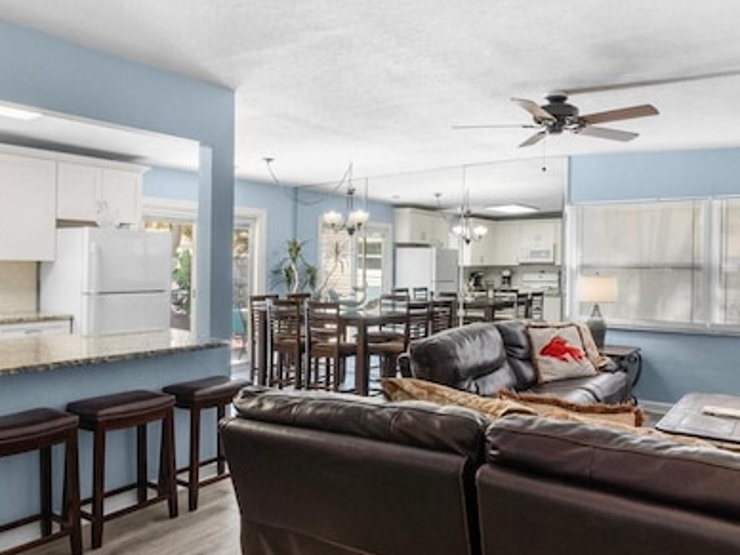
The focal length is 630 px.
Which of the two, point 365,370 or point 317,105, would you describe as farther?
point 365,370

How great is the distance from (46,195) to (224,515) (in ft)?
11.3

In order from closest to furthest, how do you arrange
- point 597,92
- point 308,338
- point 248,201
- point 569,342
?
point 597,92 → point 569,342 → point 308,338 → point 248,201

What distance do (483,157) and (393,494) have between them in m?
4.92

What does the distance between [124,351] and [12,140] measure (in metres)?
3.13

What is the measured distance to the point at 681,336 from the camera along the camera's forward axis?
583cm

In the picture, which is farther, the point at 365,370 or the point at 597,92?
the point at 365,370

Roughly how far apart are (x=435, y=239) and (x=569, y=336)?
5.69 meters

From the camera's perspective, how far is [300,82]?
4.02m

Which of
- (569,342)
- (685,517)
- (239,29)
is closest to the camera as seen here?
(685,517)

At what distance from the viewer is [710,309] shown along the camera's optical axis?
569 cm

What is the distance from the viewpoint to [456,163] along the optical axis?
22.3 ft

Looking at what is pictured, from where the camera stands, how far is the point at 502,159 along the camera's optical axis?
6457 millimetres

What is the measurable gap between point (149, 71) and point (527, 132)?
116 inches

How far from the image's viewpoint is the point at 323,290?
9155 mm

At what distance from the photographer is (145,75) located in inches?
149

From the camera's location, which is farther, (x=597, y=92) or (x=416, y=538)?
(x=597, y=92)

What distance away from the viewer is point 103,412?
3088 millimetres

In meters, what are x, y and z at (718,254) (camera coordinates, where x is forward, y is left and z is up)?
(5.68, -3.25, 0.21)

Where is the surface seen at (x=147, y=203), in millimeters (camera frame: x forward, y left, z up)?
(6861, 2325, 789)

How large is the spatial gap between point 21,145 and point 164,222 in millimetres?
1836

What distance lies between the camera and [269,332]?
673 centimetres

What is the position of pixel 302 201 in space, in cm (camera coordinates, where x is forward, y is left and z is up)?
(886, 92, 106)
